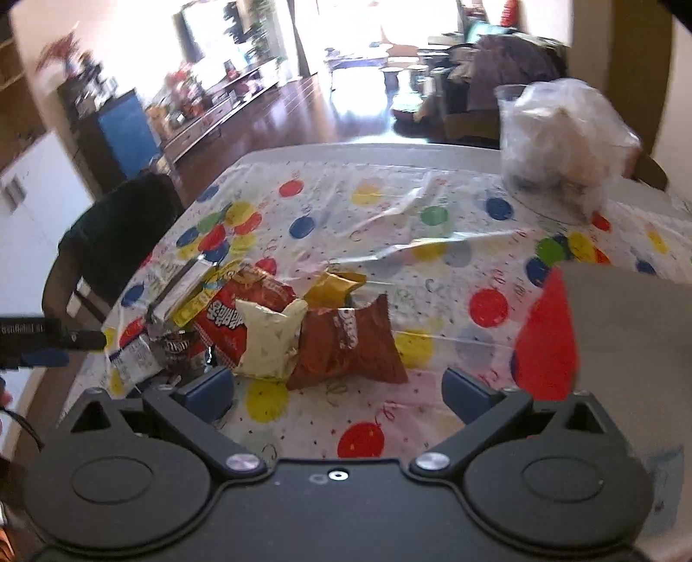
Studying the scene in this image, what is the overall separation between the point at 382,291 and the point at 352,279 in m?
0.036

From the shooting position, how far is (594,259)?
1.083 ft

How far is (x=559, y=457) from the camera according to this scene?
0.164 feet

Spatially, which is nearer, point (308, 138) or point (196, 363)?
point (196, 363)

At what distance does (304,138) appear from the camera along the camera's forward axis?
254.2 cm

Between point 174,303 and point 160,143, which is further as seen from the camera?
point 160,143

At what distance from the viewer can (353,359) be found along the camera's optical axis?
25.2 cm

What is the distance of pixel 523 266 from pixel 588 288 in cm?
13.6

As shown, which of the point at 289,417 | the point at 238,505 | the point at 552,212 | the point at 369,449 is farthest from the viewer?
the point at 552,212

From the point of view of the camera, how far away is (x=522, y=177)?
1.348 feet

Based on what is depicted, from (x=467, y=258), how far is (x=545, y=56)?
1823mm

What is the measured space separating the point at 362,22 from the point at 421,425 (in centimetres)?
481.2

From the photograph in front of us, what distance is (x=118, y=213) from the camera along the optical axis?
0.587m

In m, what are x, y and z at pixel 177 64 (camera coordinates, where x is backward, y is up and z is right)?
(-2.309, 2.325, -1.639)

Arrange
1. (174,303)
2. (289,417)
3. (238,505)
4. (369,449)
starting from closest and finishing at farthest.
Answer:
(238,505) < (369,449) < (289,417) < (174,303)

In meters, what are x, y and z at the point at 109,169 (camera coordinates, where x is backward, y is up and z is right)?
(-1.720, 0.891, -1.633)

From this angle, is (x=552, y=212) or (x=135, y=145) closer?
(x=552, y=212)

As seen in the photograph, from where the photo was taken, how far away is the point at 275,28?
3.241m

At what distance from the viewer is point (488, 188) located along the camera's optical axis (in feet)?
1.461

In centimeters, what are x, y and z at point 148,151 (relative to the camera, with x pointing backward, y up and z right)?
(-193.2, 107.2, -143.4)

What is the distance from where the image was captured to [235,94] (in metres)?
2.940

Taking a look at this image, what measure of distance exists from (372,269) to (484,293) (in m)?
0.131

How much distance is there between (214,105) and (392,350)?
10.710 feet
